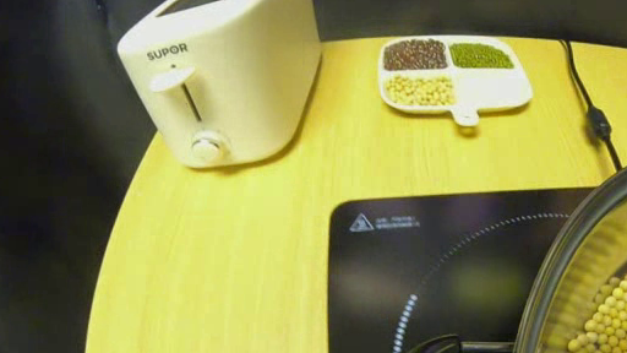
<question>Locate a round pale-wood table with one point.</question>
<answer>(216, 298)</answer>
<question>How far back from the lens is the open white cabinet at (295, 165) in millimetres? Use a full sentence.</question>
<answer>I can't tell, because I don't see any open white cabinet.</answer>
<question>Could you estimate how far the white boxy toaster at (223, 61) is from the camera in millimetres? Tell me briefly.</question>
<answer>I'd estimate 264 mm.</answer>
